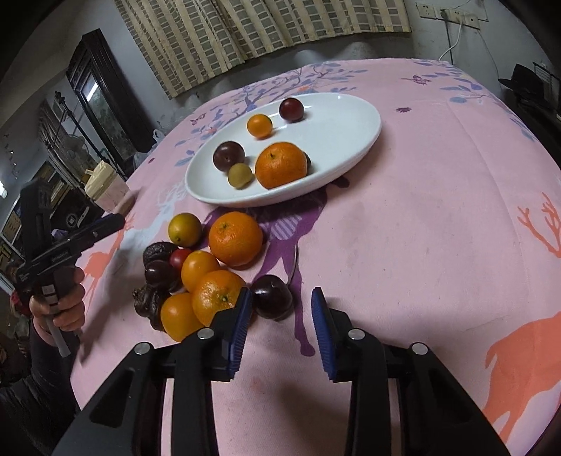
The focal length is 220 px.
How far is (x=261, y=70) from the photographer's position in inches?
35.58

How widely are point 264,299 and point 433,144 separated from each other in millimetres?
235

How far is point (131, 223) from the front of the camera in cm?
32.7

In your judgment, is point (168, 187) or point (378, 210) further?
point (168, 187)

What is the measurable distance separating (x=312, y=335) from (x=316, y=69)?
25.37 inches

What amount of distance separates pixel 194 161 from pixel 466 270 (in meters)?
0.34

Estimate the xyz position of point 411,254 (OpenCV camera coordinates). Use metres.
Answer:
(0.090, 0.011, 0.132)

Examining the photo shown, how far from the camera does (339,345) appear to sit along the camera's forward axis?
69 millimetres

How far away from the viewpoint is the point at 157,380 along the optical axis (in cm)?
5.7

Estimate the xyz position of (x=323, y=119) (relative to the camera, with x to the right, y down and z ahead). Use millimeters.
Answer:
(61, -174, 277)

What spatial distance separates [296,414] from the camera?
97 millimetres

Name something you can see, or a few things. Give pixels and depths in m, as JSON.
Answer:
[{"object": "dark plum", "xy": [272, 302], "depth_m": 0.129}, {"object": "yellow fruit", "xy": [185, 230], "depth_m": 0.203}, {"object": "white oval plate", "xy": [340, 119], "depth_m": 0.257}]

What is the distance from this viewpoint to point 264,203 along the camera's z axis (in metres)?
0.18

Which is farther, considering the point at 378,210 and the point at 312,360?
the point at 378,210

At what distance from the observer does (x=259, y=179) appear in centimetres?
17.5

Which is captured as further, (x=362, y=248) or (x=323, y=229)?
(x=323, y=229)

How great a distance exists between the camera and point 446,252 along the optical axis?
119 mm

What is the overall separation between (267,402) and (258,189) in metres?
0.20
